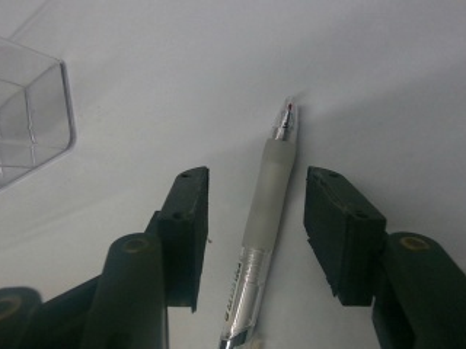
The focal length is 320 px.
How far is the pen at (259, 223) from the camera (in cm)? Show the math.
Actual size ≈ 1.1 cm
Edge pixels: (248, 221), (276, 228)
Size in pixels = sqrt((276 - 248)^2 + (228 - 221)^2) = 29 px
Distance = focal length * actual size / size in pixels = 320 * 1.1 / 29 = 12.1 cm
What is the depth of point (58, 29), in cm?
20.1
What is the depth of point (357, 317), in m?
0.10
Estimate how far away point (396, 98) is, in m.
0.10
